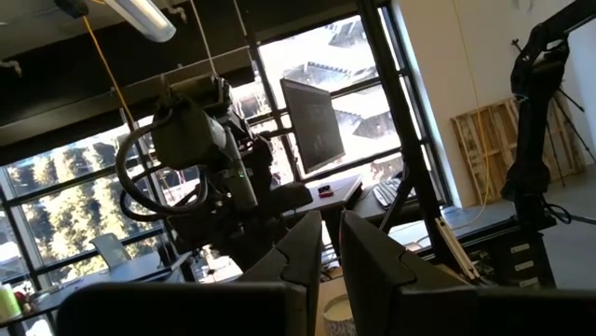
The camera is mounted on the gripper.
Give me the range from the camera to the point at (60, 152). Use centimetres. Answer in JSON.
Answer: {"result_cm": 334.0}
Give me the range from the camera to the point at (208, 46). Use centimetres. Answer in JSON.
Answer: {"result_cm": 317.6}
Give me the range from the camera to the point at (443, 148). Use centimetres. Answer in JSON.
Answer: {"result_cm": 343.7}
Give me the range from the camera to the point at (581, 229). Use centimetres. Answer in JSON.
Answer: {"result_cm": 263.0}
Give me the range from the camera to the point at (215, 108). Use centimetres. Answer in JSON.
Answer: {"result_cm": 33.8}
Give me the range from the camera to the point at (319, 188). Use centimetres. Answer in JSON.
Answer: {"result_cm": 162.7}
